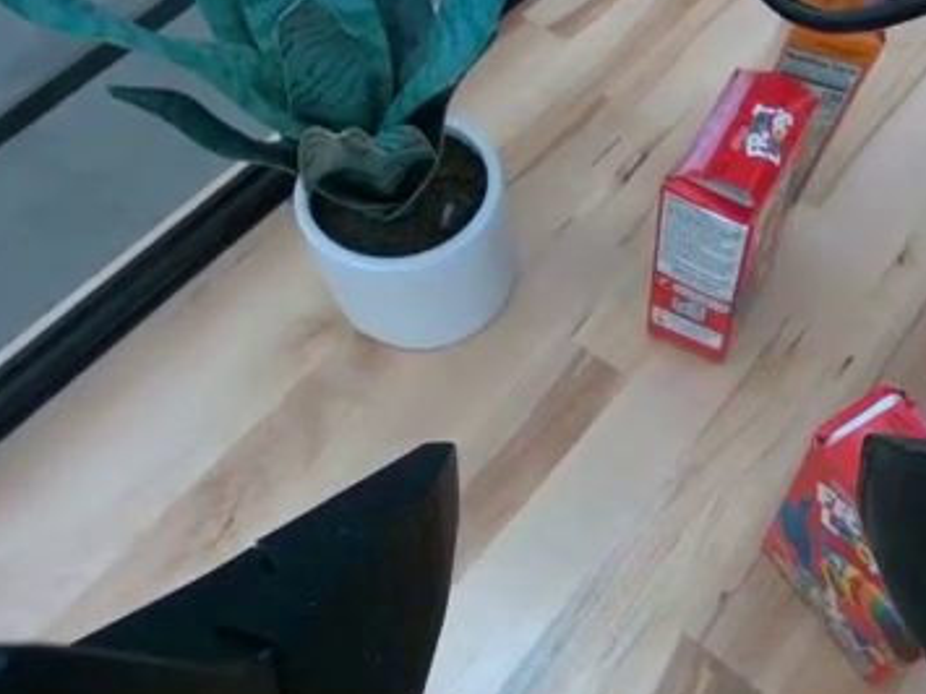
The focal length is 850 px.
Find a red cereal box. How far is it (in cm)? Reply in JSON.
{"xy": [723, 202], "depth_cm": 33.0}
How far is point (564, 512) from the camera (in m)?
0.39
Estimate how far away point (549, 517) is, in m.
0.39
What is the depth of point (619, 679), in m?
0.35
